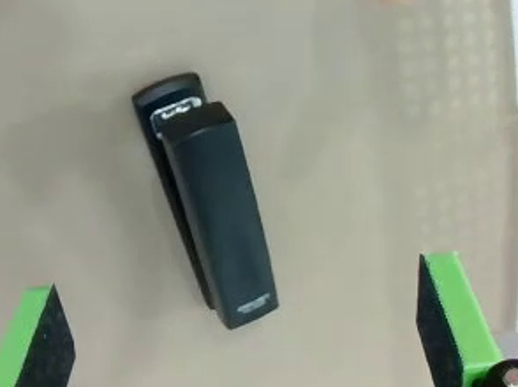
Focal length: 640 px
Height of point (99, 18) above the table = 0 millimetres.
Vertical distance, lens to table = 283 millimetres.
